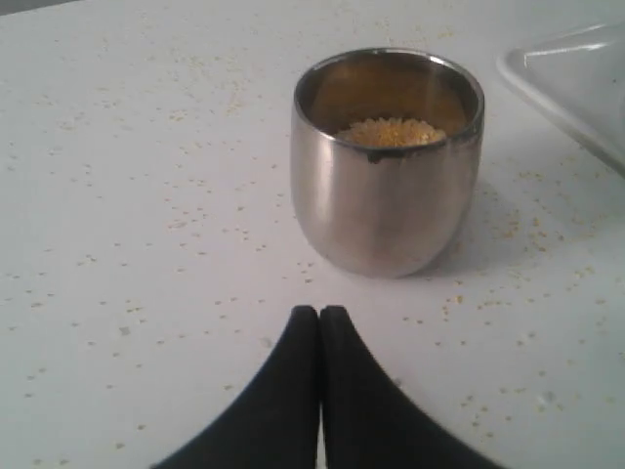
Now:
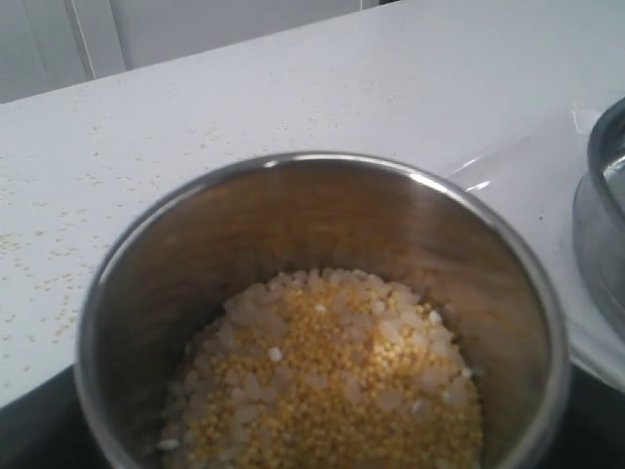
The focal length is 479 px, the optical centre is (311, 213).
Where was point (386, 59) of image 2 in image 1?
out of view
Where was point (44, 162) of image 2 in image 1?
[218, 16]
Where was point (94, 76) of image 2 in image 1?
out of view
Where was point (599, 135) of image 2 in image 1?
out of view
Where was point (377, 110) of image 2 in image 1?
out of view
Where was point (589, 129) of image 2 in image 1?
out of view
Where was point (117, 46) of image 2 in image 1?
out of view
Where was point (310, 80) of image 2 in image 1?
out of view
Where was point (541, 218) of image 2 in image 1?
[616, 79]
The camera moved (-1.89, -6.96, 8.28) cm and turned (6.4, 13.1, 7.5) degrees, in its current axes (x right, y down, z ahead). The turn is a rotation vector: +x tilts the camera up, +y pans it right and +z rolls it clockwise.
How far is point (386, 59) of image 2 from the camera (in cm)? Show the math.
In image 1: out of view, so can't triangulate
Estimated depth ≈ 43.5 cm
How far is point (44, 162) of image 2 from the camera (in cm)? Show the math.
In image 1: (218, 16)
Lens distortion: small
With the camera's turn undone = (218, 16) rotated by (-6.4, -13.1, -7.5) degrees = (80, 85)
Shift in y = 85 − 162 = -77 px
Pixels from centre = 85 − 213 = -128 px
Depth = (focal length × move down − pixels from centre × move ahead) ÷ shift = (479 × (-6.96) − (-128) × 8.28) ÷ (-77) = (-3333.84 − (-1059.84)) ÷ (-77) = -2274 ÷ (-77) = 29.5 cm
